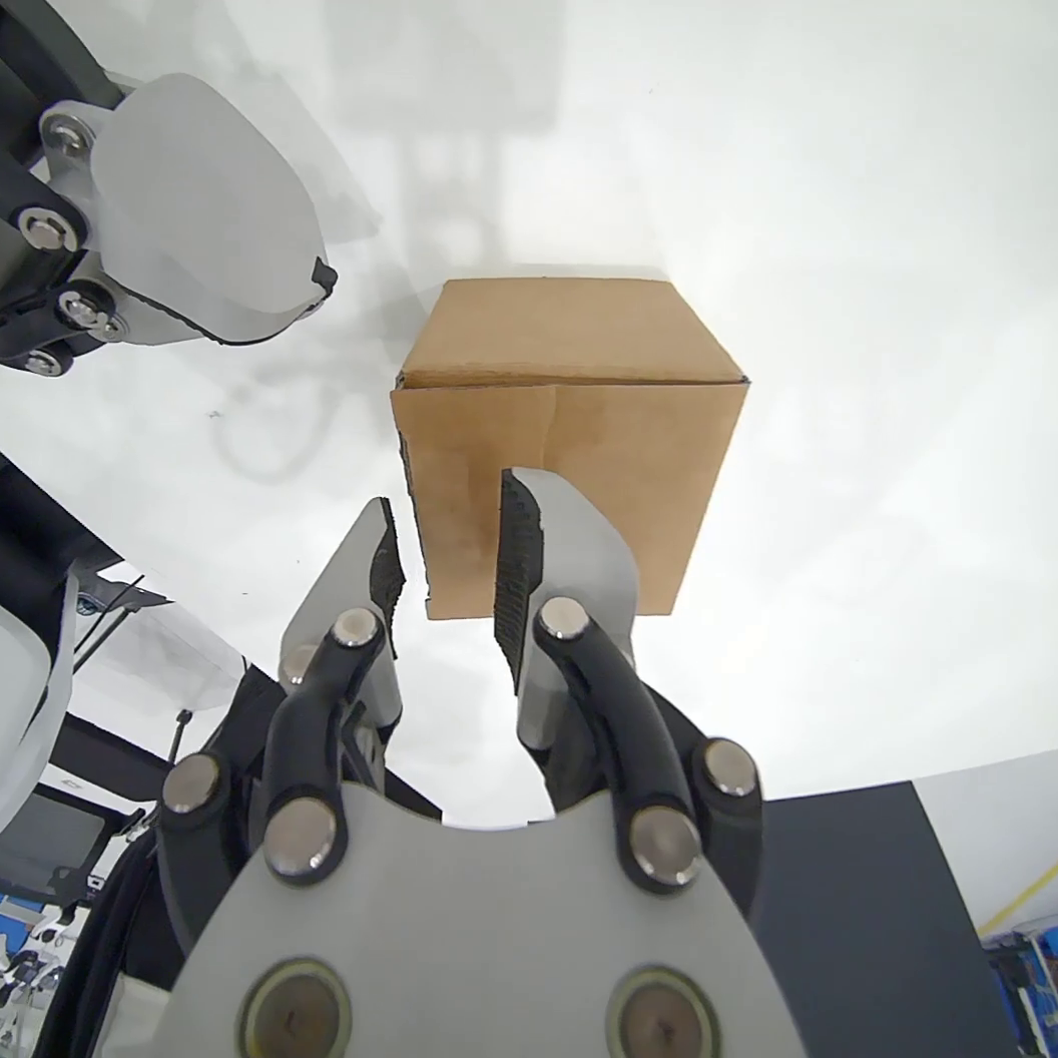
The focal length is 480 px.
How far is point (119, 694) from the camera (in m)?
1.798
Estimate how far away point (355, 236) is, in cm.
16.6
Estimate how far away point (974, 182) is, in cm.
14.1
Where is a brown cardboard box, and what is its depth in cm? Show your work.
Location: (604, 384)
Edges: (403, 450), (727, 442)
Size in pixels = √((727 − 403)² + (450 − 442)²) = 324 px
True size ≈ 7.3 cm
Depth = focal length × true size / size in pixels = 480 × 7.3 / 324 = 10.8 cm
